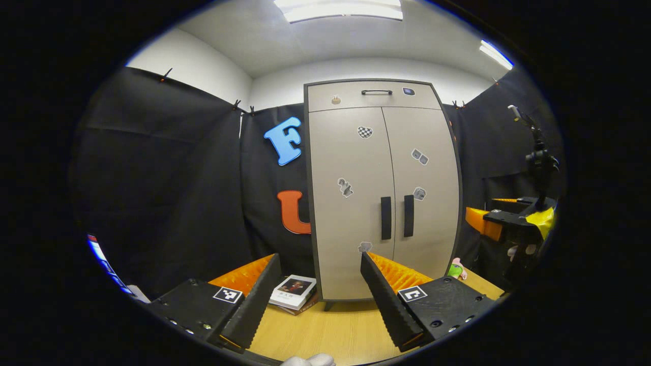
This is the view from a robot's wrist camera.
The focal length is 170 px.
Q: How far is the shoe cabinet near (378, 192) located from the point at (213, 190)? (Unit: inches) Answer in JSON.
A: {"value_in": 33.0}
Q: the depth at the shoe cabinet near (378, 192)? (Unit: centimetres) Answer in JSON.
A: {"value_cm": 48.1}
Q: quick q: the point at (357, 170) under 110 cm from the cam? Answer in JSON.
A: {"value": true}
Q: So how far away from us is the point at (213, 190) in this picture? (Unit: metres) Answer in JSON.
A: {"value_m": 0.762}
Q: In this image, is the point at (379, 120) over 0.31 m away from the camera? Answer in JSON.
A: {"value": true}
